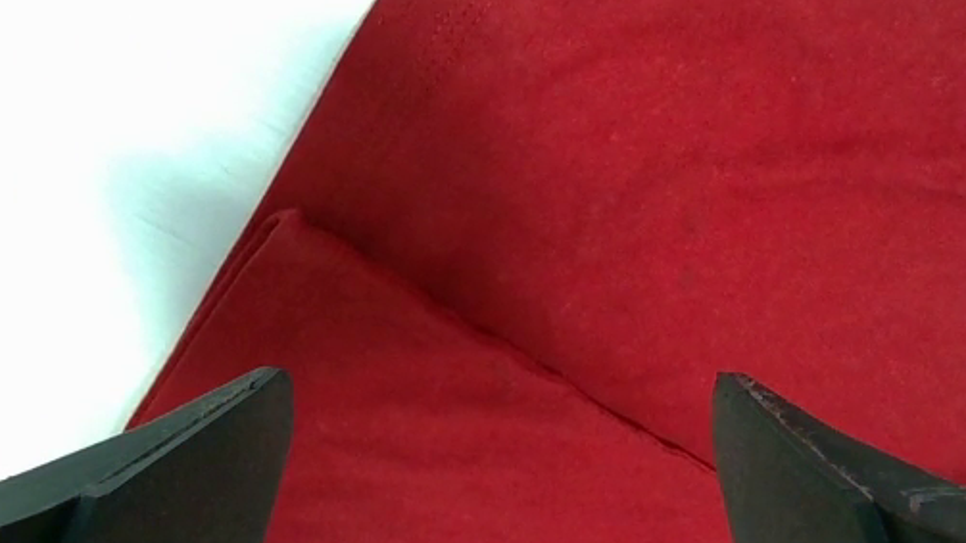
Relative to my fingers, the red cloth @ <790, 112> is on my right.
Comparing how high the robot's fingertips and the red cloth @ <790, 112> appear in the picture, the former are lower.
